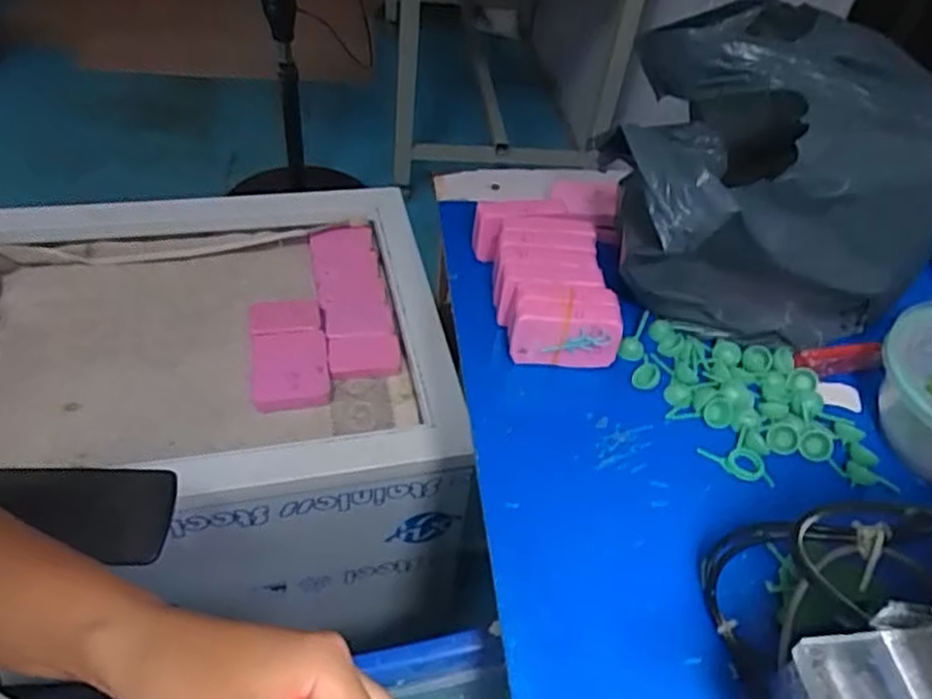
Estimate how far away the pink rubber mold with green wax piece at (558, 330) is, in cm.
49.3
